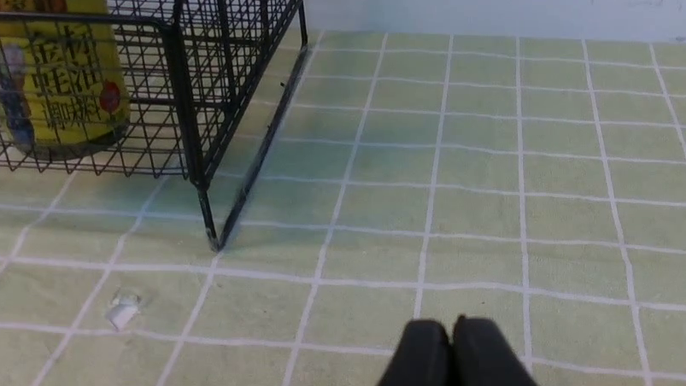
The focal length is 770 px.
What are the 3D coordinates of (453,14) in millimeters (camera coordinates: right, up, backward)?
(81, 132, -564)

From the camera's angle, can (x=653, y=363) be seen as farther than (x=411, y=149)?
No

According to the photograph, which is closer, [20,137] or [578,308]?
[578,308]

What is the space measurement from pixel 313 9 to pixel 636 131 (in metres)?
0.255

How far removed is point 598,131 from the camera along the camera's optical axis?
462mm

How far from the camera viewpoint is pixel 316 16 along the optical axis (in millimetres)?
585

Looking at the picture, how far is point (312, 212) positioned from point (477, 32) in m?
0.237

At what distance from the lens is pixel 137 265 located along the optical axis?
0.382 m

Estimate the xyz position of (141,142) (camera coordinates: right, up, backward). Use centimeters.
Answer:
(-11.6, 3.0, -46.7)

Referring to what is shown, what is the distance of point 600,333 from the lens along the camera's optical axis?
1.088ft

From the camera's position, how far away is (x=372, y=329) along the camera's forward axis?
34.1 cm

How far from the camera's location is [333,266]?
375 millimetres

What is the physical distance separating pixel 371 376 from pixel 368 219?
10.3cm

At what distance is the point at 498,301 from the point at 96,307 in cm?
18.0

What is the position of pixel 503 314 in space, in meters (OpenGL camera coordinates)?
(0.072, -0.055, -0.343)

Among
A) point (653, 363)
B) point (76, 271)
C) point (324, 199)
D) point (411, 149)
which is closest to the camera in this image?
point (653, 363)

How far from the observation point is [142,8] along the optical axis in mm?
592

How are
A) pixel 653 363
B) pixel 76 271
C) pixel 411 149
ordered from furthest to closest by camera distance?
pixel 411 149 → pixel 76 271 → pixel 653 363

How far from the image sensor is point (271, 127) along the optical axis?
47.9cm

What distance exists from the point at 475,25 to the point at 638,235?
241mm

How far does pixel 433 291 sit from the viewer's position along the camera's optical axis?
1.175 feet

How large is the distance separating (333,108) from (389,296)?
0.173 meters

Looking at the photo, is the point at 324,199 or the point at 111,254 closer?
the point at 111,254
